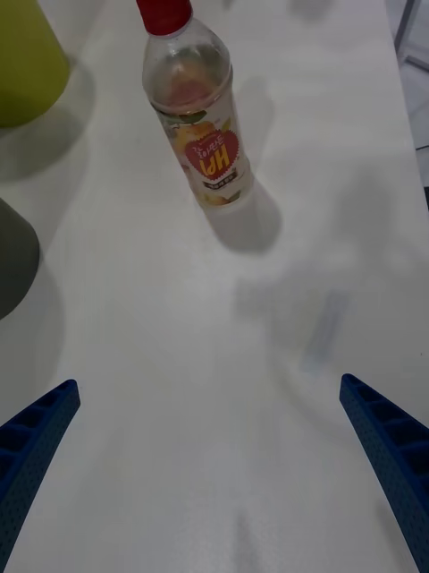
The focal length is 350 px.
1. The surface at column 229, row 398 to the surface at column 285, row 203, how far?
20.6 cm
2. Where along the depth axis is the surface at column 273, row 350, counting from the camera?
32.9 cm
3. Could you check which is nearer to the camera, the surface at column 403, row 140 or the surface at column 307, row 460?
the surface at column 307, row 460
4. Tell me how far it is between the surface at column 403, row 140 and the surface at column 50, row 15.
56.8 cm
